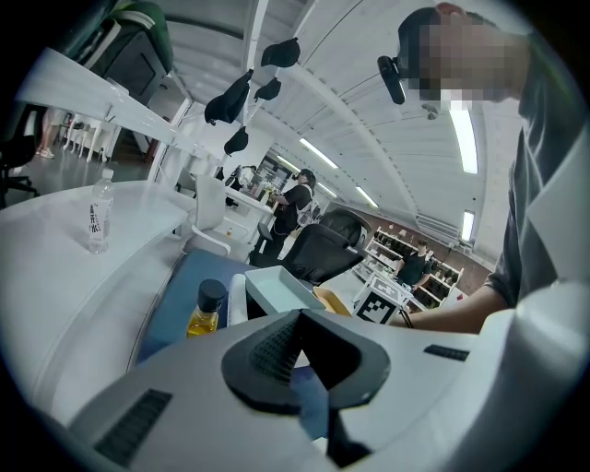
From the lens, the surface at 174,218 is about 25 inches away.
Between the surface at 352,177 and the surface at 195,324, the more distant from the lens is the surface at 352,177.
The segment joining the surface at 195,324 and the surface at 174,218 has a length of 30 inches.
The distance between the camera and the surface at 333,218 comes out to 27 inches.
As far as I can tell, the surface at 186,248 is 33 inches from the camera.
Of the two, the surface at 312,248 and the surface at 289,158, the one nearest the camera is the surface at 312,248.
